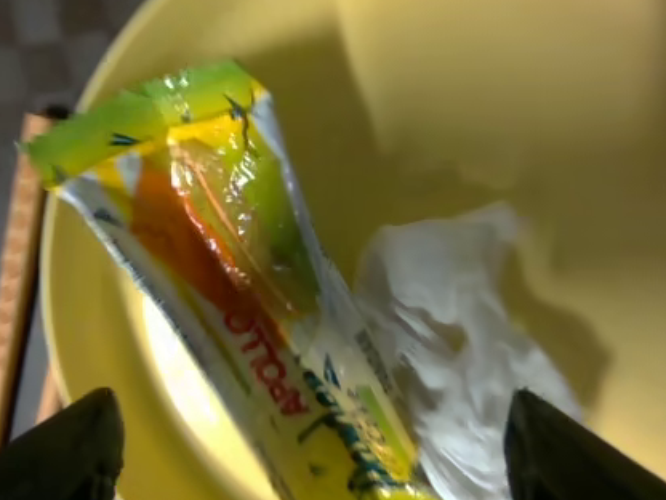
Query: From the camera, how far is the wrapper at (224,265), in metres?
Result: 0.113 metres
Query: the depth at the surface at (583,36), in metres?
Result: 0.109 metres
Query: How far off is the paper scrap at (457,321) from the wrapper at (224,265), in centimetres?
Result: 5.2 centimetres
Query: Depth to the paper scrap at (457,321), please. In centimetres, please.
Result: 11.3 centimetres
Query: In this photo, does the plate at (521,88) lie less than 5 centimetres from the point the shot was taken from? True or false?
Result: False
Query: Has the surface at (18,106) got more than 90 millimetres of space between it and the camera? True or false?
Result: True
